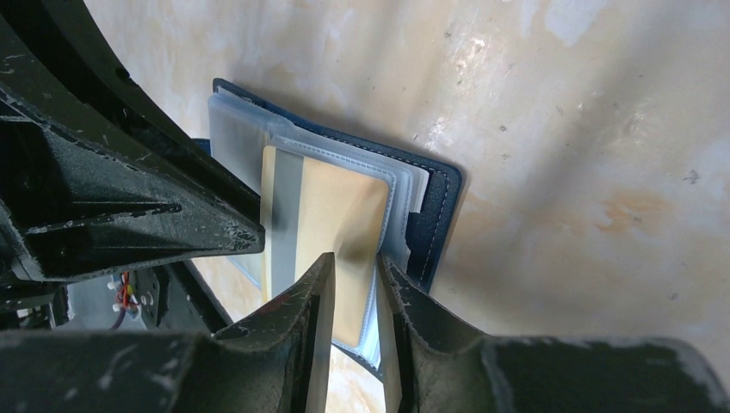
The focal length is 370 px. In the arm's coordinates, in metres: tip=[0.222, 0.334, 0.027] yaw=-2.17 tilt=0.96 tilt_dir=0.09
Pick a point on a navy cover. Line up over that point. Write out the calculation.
Navy cover: at (437, 216)
Spot straight below the gripper: (357, 259)
Error right in the image ≈ 0.030 m
Error up in the image ≈ 0.020 m
Image right, in the arm's axes = (cos(yaw), sin(yaw)) = (cos(-2.17), sin(-2.17)) = (-0.564, -0.826)
Image up, in the arm's axes = (-sin(yaw), cos(yaw)) = (0.826, -0.564)
Move = error right · image right + error up · image up = 0.030 · (-0.564, -0.826) + 0.020 · (0.826, -0.564) = (0.000, -0.036) m
Target = tip + move = (0.222, 0.334) + (0.000, -0.036) = (0.222, 0.298) m
Length of the move = √(0.000² + (-0.036)²) = 0.036 m
Already lined up (within 0.02 m)? 0.036 ≥ 0.02, so no
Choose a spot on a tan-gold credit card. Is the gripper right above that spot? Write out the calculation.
Tan-gold credit card: at (340, 211)
Spot straight below the gripper: (357, 259)
Error right in the image ≈ -0.006 m
Error up in the image ≈ 0.020 m
Image right, in the arm's axes = (cos(yaw), sin(yaw)) = (cos(-2.17), sin(-2.17)) = (-0.564, -0.826)
Image up, in the arm's axes = (-sin(yaw), cos(yaw)) = (0.826, -0.564)
Move = error right · image right + error up · image up = -0.006 · (-0.564, -0.826) + 0.020 · (0.826, -0.564) = (0.020, -0.006) m
Target = tip + move = (0.222, 0.334) + (0.020, -0.006) = (0.242, 0.328) m
Length of the move = √(0.020² + (-0.006)²) = 0.021 m
Lined up (within 0.02 m)? 0.021 ≥ 0.02, so no
